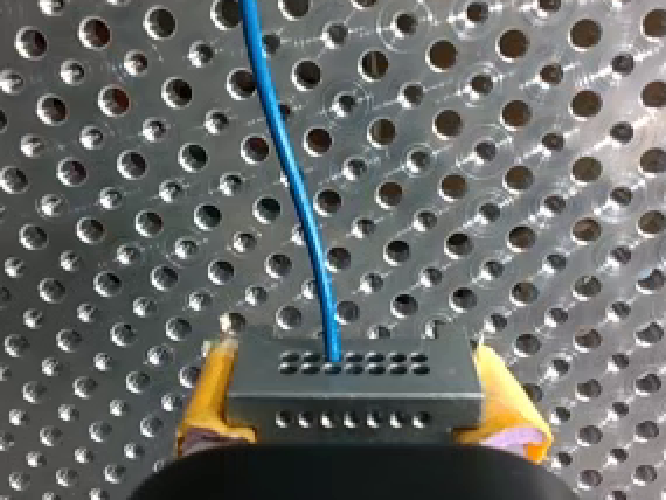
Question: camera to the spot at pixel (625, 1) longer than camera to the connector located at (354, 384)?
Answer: yes

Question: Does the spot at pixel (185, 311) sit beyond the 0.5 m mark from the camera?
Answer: no

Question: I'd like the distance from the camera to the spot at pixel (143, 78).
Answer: 0.215 m

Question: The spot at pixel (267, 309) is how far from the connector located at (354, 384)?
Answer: 0.141 m

